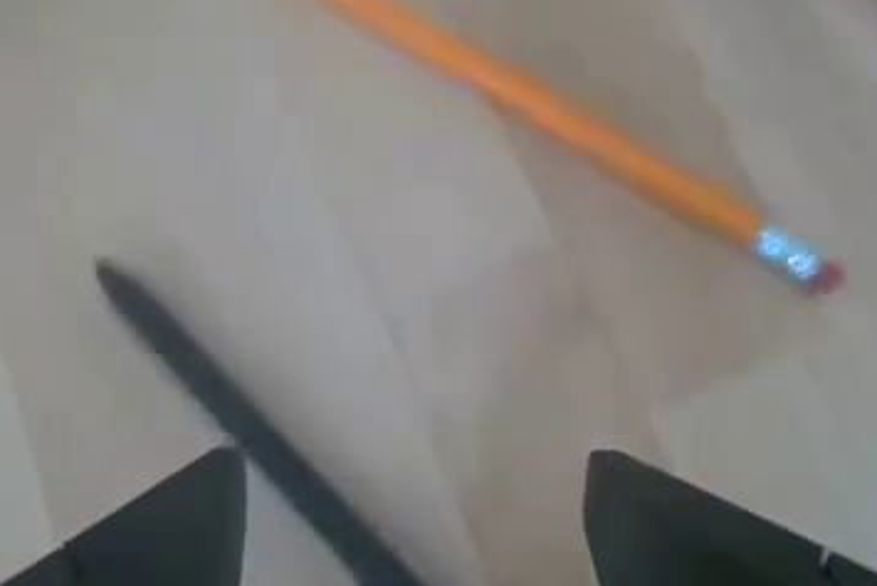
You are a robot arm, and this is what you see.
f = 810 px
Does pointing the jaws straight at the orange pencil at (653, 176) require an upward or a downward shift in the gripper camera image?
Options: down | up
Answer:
up
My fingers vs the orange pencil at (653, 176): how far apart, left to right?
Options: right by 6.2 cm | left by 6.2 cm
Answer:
right by 6.2 cm
